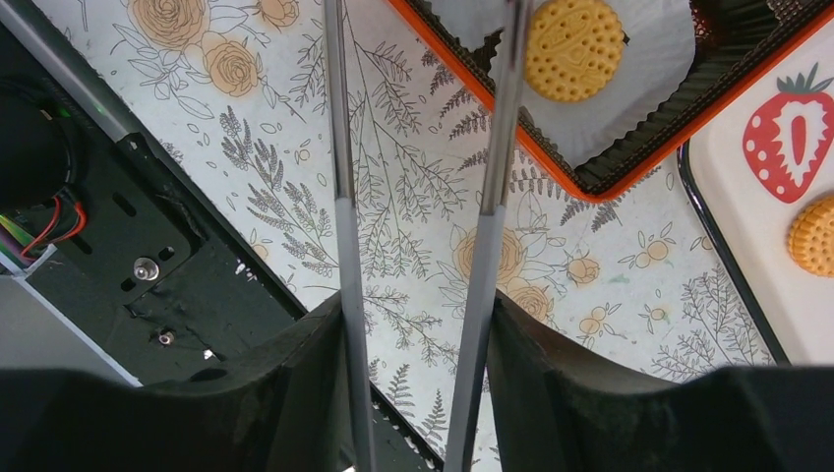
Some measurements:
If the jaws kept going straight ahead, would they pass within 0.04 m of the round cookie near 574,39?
no
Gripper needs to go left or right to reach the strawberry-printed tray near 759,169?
right
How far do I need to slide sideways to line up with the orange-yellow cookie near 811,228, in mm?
211 mm to the right
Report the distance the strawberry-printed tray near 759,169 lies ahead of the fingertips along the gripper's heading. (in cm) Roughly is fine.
about 9 cm
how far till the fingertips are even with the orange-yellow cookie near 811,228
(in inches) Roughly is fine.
about 3 in
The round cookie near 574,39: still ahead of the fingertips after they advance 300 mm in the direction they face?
no
